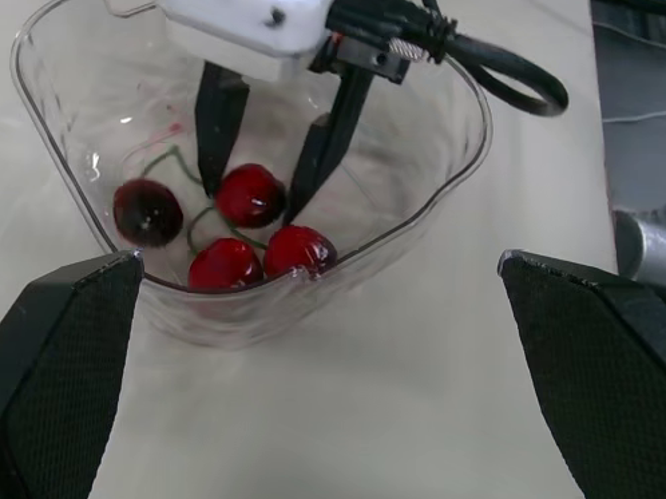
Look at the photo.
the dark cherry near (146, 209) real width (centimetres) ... 2.9
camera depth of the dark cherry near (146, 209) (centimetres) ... 22.1
